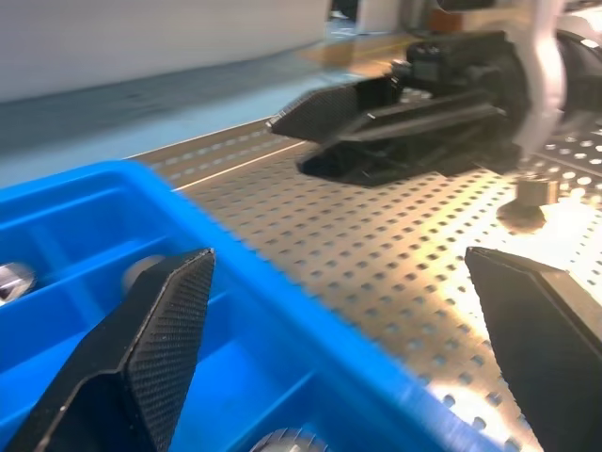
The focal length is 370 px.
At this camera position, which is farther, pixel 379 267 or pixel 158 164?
pixel 158 164

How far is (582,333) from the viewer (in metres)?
0.06

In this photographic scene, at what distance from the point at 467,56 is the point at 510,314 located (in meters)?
0.12

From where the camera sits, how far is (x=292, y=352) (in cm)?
14.7

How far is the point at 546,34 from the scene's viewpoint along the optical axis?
5.69 inches

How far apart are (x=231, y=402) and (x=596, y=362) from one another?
0.455 ft

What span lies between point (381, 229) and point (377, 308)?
8.5 centimetres

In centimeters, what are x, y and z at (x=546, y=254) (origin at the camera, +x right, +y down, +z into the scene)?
(18.3, 2.2, 27.3)

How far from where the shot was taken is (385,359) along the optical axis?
12.7 cm

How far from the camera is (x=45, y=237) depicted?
0.20 metres

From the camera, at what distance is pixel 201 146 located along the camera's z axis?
12.91 inches

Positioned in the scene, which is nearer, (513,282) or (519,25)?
(513,282)

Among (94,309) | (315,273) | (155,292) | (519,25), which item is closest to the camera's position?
(155,292)

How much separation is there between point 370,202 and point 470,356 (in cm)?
15.4

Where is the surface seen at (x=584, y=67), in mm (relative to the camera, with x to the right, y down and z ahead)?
(115, -64, 147)

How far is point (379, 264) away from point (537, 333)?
0.18 m

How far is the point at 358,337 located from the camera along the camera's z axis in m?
0.13

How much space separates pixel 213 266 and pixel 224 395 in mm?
90

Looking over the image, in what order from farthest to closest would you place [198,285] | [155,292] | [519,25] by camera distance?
[519,25]
[198,285]
[155,292]

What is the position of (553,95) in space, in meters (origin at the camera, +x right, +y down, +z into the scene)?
(0.101, -0.052, 0.145)

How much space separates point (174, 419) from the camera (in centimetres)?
7.3

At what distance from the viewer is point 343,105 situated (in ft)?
0.60

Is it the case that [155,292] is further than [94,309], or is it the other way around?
[94,309]
